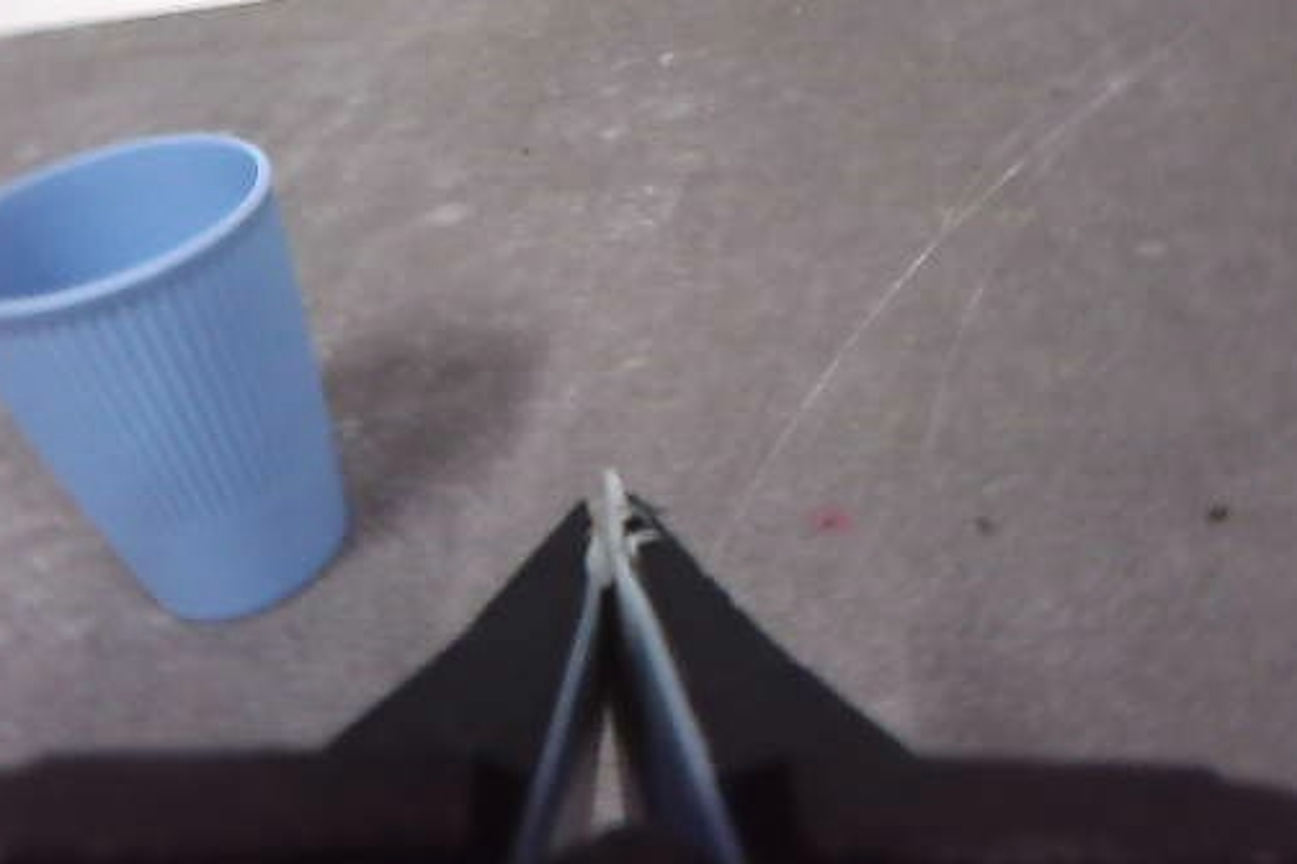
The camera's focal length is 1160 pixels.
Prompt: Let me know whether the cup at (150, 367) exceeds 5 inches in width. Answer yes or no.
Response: no

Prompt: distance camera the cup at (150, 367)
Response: Estimated at 25 centimetres.

